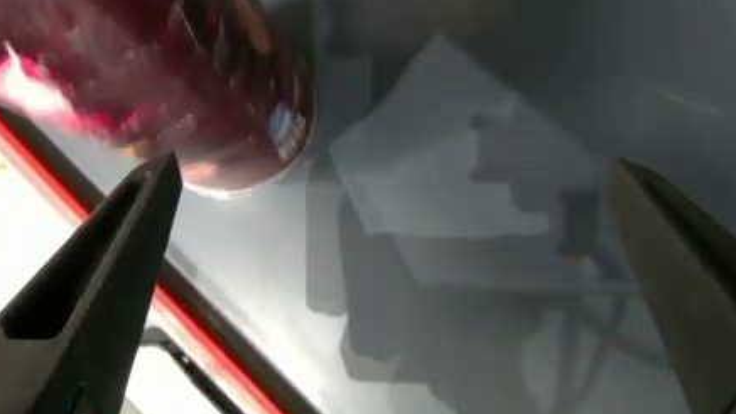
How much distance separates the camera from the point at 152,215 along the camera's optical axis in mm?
106

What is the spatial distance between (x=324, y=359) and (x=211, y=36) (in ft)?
0.460

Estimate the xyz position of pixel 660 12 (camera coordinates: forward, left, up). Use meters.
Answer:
(0.239, -0.127, 0.084)

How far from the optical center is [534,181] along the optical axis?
22.8 centimetres

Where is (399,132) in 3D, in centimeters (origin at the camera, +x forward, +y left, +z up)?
(23.1, -1.2, 3.1)

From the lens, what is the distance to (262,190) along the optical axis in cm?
22.7

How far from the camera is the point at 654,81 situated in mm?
235

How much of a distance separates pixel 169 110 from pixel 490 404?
0.535ft

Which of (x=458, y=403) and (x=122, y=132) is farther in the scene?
(x=458, y=403)

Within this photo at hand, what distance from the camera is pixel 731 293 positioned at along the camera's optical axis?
8.6cm

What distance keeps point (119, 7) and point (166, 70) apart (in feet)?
0.065

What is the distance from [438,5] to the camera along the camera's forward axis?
0.240 metres

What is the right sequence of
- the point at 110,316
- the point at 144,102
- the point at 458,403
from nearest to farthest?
the point at 110,316 < the point at 144,102 < the point at 458,403

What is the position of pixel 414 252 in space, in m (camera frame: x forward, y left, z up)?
(0.224, -0.018, -0.018)

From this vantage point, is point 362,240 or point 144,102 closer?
point 144,102

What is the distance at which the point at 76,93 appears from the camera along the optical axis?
10.3cm

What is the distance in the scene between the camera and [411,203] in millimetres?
227

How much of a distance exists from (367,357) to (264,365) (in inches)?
1.59

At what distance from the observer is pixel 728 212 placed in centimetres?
22.7

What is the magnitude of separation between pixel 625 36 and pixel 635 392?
0.147m

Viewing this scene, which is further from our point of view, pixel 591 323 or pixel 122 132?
pixel 591 323

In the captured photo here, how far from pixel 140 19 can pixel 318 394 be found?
0.161m

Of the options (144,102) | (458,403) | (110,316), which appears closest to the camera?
(110,316)
